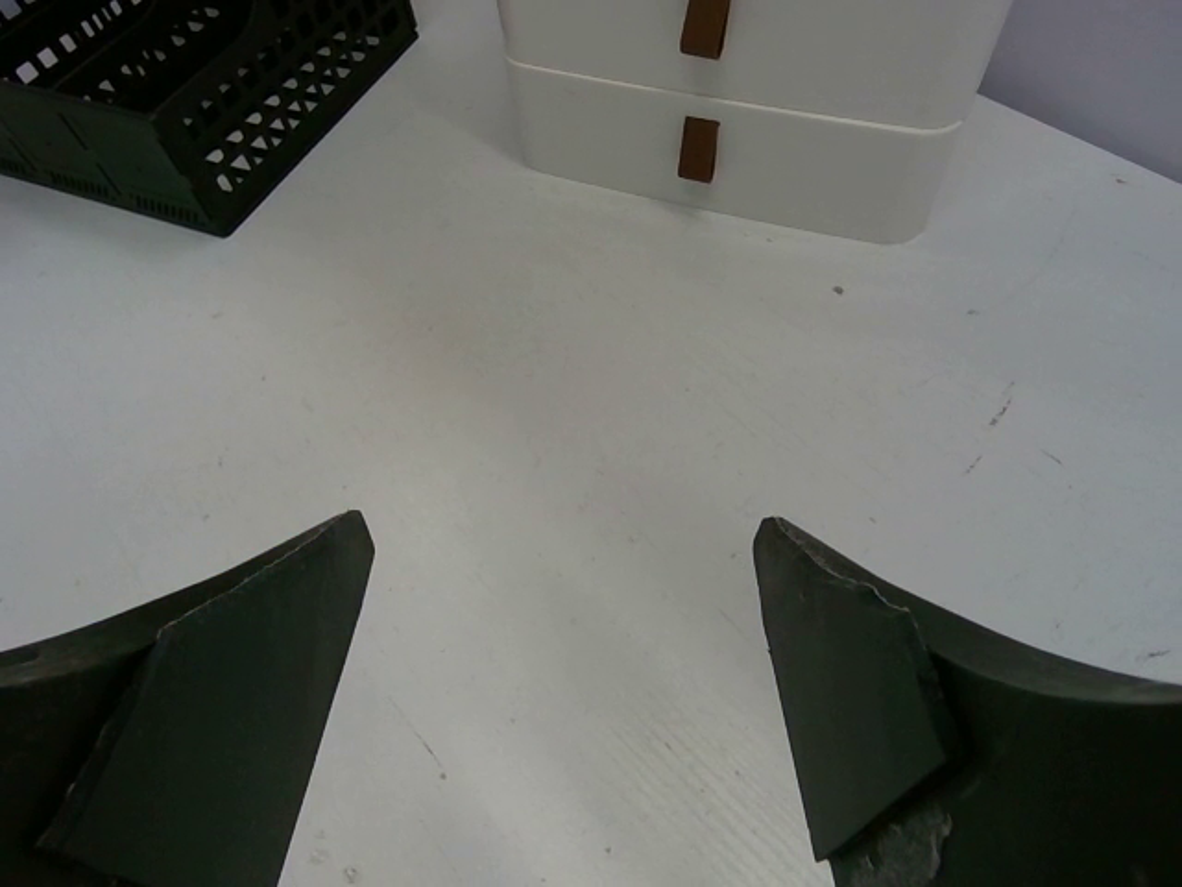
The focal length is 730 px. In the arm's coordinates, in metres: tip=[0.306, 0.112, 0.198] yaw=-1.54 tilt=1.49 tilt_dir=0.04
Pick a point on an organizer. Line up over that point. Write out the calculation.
Organizer: at (826, 106)
Going straight down, the gripper lands at: (599, 740)
Error right in the picture ≈ 0.123 m
Error up in the picture ≈ 0.295 m
Picture right, in the arm's axes = (cos(yaw), sin(yaw)) = (cos(-1.54), sin(-1.54)) = (0.031, -1.000)
Picture up, in the arm's axes = (-sin(yaw), cos(yaw)) = (1.000, 0.031)
Move = error right × picture right + error up × picture up = 0.123 × (0.031, -1.000) + 0.295 × (1.000, 0.031) = (0.299, -0.114) m
New position = tip + move = (0.306, 0.112) + (0.299, -0.114) = (0.605, -0.002) m
Length of the move = √(0.299² + (-0.114)²) = 0.320 m
Already lined up (within 0.02 m)? 0.320 ≥ 0.02, so no
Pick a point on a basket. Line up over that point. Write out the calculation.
Basket: at (167, 109)
Going straight down, the gripper lands at: (599, 740)
Error right in the picture ≈ -0.248 m
Error up in the picture ≈ 0.327 m
Picture right, in the arm's axes = (cos(yaw), sin(yaw)) = (cos(-1.54), sin(-1.54)) = (0.031, -1.000)
Picture up, in the arm's axes = (-sin(yaw), cos(yaw)) = (1.000, 0.031)
Move = error right × picture right + error up × picture up = -0.248 × (0.031, -1.000) + 0.327 × (1.000, 0.031) = (0.319, 0.258) m
New position = tip + move = (0.306, 0.112) + (0.319, 0.258) = (0.625, 0.370) m
Length of the move = √(0.319² + 0.258²) = 0.410 m
Already lined up (within 0.02 m)? 0.410 ≥ 0.02, so no
